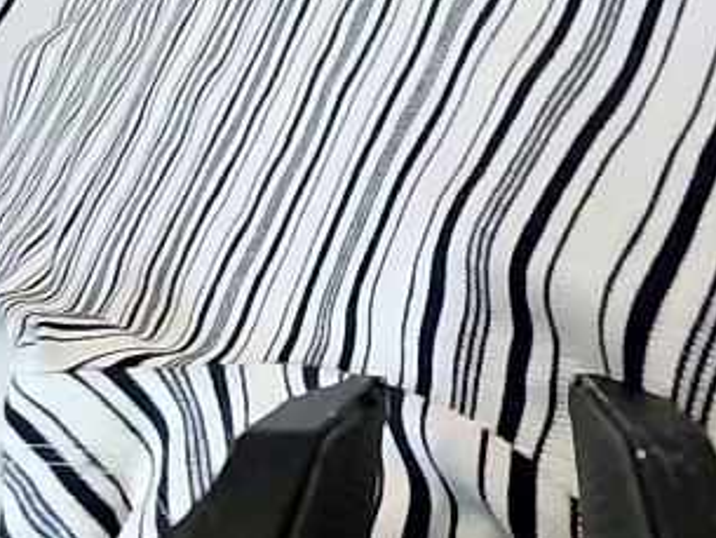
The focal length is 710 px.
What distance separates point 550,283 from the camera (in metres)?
0.101

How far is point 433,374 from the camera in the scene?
115mm

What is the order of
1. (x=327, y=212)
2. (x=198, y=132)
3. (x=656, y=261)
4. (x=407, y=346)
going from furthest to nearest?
(x=198, y=132)
(x=327, y=212)
(x=407, y=346)
(x=656, y=261)

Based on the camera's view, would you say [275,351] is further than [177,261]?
No

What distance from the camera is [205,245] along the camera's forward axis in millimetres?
191

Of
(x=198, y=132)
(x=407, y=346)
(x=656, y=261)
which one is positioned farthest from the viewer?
(x=198, y=132)

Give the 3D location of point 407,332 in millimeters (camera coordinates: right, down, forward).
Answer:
(8, 11, 123)

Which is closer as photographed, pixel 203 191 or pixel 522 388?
pixel 522 388

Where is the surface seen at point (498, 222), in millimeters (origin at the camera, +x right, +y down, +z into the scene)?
(23, -8, 116)

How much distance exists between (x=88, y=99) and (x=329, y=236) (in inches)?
7.69

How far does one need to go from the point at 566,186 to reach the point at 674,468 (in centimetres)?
5.5

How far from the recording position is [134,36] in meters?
0.315

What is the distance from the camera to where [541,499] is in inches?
3.65

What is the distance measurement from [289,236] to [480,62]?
0.184ft

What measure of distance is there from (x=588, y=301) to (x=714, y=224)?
2.0 centimetres

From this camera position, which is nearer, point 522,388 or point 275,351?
point 522,388

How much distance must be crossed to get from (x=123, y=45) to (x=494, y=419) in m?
0.266

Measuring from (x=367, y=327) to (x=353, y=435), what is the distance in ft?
0.167

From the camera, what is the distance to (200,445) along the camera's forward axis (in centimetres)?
14.3

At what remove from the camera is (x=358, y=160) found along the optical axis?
0.161 metres

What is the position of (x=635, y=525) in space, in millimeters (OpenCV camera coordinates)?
(26, 24, 61)

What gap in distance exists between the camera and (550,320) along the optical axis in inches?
3.96

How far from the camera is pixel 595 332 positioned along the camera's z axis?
0.095 metres
